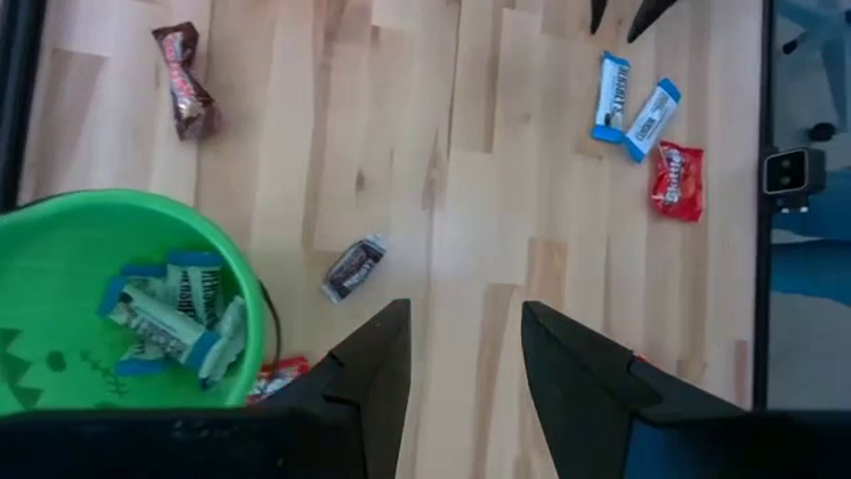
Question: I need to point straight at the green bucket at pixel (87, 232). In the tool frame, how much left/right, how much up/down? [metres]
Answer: To center the green bucket at pixel (87, 232) on the tool axis, the gripper moves 0.229 metres left and 0.031 metres down.

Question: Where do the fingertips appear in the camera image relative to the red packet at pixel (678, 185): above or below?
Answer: The fingertips appear below the red packet at pixel (678, 185) in the camera image.

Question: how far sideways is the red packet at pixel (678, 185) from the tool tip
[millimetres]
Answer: That's 252 millimetres right.

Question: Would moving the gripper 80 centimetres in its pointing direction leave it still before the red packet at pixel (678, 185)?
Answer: nope

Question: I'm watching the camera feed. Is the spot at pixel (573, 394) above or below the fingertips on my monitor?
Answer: In the image, the spot at pixel (573, 394) is below the fingertips.

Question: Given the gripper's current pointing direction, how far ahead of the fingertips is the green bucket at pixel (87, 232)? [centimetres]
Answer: About 16.1 centimetres, forward only.

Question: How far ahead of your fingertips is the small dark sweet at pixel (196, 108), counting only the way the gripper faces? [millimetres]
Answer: Close to 279 millimetres.

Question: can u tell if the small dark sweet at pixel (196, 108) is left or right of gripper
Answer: For the small dark sweet at pixel (196, 108), it's left.

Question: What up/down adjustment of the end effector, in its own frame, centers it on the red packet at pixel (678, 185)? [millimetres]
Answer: The TCP, moving up or down in the gripper's frame to center on the red packet at pixel (678, 185), needs to go 41 millimetres down.

